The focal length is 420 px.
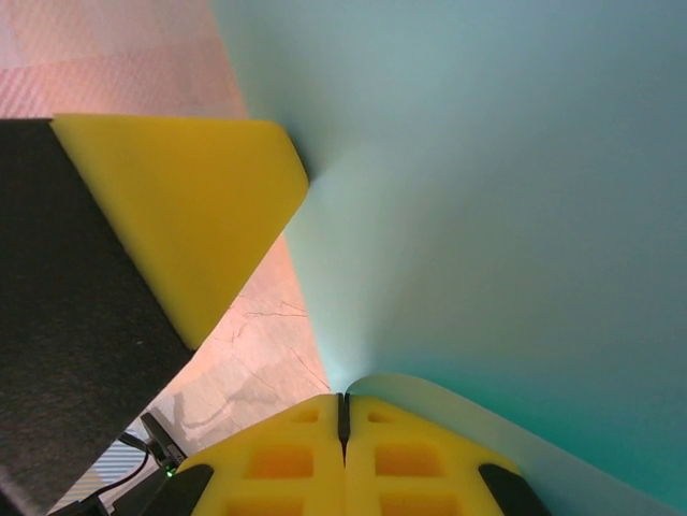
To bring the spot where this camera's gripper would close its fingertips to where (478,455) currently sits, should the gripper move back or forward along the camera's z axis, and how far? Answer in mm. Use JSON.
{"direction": "back", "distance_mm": 27}

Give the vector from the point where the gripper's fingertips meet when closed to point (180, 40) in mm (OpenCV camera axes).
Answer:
(-38, -86, 5)

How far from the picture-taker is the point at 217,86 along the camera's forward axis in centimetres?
9.5

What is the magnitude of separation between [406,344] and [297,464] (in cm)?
3.0

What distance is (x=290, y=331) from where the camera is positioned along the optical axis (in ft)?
0.397

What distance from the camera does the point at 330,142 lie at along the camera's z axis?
0.250 feet

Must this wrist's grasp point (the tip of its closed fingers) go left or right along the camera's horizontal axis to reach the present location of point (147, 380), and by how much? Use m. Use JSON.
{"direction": "left", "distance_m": 0.027}

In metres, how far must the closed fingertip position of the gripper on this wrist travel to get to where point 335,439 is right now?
0.023

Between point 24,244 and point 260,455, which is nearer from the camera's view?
point 24,244

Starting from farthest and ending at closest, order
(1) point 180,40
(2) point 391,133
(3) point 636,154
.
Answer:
(1) point 180,40, (2) point 391,133, (3) point 636,154

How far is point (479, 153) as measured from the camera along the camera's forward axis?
0.056 m

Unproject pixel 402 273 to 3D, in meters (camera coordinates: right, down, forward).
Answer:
(0.012, 0.003, 0.077)

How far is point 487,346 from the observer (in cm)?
6.9

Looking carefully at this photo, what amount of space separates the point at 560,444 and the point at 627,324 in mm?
26

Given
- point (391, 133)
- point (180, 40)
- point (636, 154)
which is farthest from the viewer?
point (180, 40)

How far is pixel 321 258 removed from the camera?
94mm

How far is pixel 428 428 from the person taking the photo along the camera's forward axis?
0.074 metres

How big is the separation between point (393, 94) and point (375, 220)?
0.023 m

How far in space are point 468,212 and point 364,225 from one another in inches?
0.88

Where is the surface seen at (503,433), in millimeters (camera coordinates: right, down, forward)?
(28, 29, 71)

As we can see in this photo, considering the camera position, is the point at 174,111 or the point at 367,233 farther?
the point at 174,111

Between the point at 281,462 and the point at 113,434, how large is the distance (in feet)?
0.094

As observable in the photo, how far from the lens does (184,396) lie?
279mm

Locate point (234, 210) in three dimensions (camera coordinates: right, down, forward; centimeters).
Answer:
(-1.6, -0.8, 6.6)

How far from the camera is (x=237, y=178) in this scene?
6.7 centimetres

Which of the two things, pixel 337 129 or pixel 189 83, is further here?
pixel 189 83
